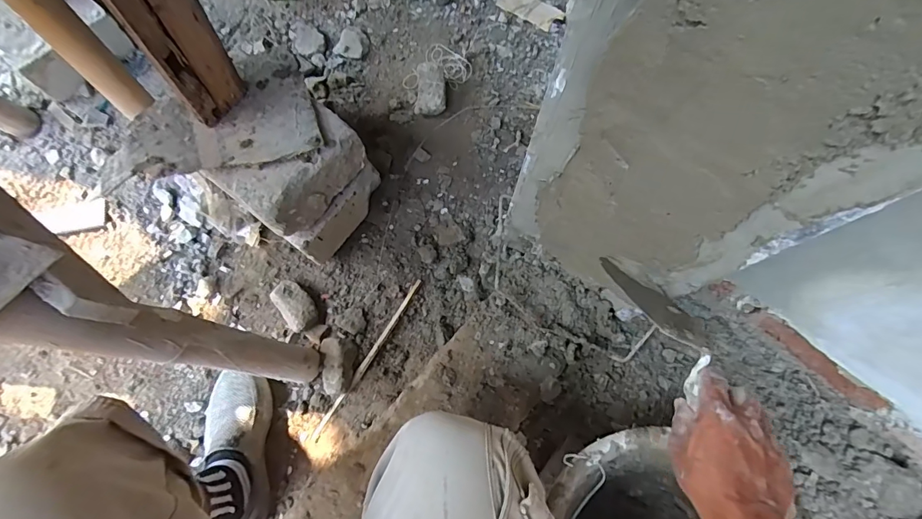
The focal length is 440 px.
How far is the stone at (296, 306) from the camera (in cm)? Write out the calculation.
Opposite edges: (280, 281), (310, 328)
Physical size ≈ 10.4 cm
Apparent size = sqrt((310 - 280)^2 + (328 - 281)^2) = 56 px
Depth = focal length * physical size / apparent size = 440 * 10.4 / 56 = 81.7 cm
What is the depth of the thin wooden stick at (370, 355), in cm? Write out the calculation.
Opposite edges: (421, 281), (311, 443)
Physical size ≈ 35.3 cm
Apparent size = sqrt((421 - 311)^2 + (443 - 281)^2) = 196 px
Depth = focal length * physical size / apparent size = 440 * 35.3 / 196 = 79.2 cm
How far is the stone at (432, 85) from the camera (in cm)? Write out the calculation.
Opposite edges: (432, 61), (429, 116)
Physical size ≈ 11.2 cm
Apparent size = sqrt((432 - 429)^2 + (116 - 61)^2) = 55 px
Depth = focal length * physical size / apparent size = 440 * 11.2 / 55 = 89.6 cm
